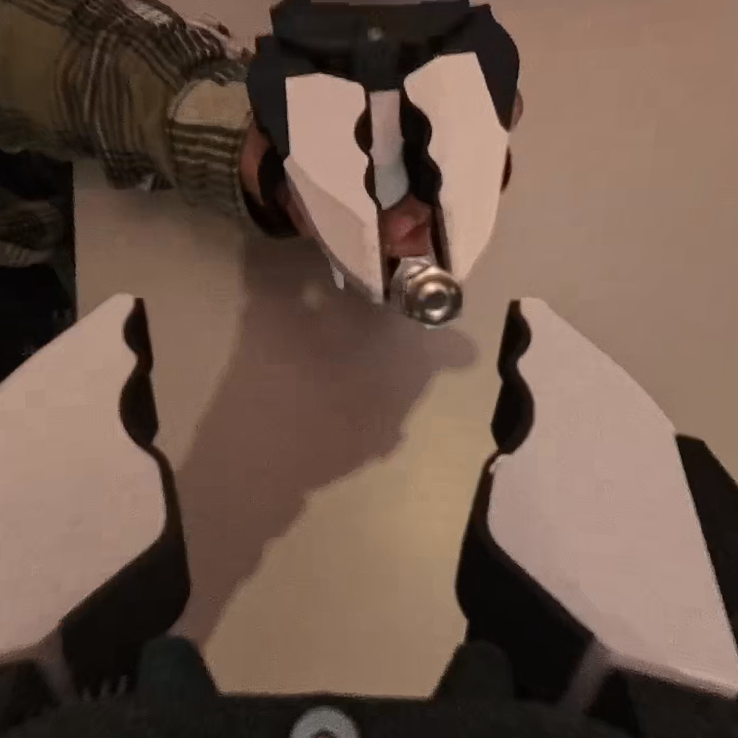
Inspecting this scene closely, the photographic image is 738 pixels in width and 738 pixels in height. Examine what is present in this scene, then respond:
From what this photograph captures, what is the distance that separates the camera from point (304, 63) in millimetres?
202

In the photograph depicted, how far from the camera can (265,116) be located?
18.9cm

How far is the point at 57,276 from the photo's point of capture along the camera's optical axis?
18.79 inches

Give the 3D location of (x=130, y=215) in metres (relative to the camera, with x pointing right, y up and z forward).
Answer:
(-0.157, 0.103, 0.373)

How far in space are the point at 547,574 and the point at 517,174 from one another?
32.6cm

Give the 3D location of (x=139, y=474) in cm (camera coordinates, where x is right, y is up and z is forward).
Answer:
(-3.1, -1.4, 7.8)

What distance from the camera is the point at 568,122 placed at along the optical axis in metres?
0.351

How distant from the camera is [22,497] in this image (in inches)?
2.91

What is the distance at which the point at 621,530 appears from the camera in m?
0.076

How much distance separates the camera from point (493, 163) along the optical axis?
0.174 m

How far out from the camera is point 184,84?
11.05 inches

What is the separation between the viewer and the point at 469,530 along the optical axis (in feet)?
0.256

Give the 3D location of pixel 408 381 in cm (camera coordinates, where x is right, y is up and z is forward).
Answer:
(2.3, -0.5, 36.9)
